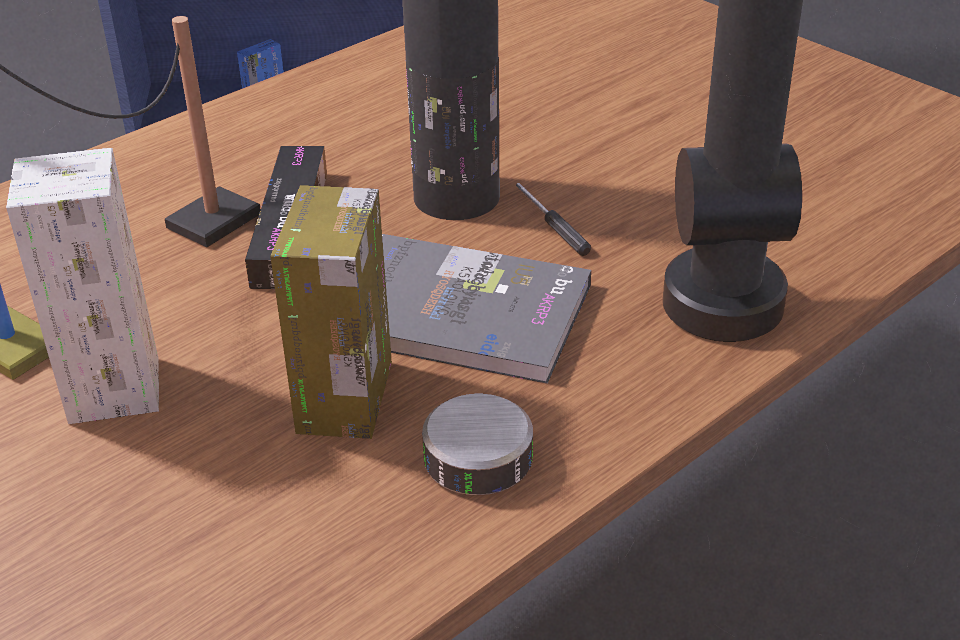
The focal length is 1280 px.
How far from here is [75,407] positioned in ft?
3.395

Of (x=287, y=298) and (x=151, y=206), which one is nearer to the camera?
(x=287, y=298)

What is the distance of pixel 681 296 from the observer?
1112 mm

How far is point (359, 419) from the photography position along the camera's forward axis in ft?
3.321

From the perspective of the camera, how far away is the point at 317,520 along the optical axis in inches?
37.61

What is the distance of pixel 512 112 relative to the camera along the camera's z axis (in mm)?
1448

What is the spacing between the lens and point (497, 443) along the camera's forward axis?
967 millimetres

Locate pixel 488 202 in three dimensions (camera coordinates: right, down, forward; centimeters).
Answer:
(0.8, -11.7, 127.8)

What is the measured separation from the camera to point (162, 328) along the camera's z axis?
114.3cm

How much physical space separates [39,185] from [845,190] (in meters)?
0.785

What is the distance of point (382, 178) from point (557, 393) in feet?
1.256

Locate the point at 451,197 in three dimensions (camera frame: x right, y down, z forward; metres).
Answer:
(-0.028, -0.120, 1.258)

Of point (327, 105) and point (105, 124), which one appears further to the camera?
point (105, 124)

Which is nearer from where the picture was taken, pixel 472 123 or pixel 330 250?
pixel 330 250

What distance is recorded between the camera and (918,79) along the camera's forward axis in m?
3.080

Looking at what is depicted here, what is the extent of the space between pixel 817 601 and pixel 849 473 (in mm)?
277

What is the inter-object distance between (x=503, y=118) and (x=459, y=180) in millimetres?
216
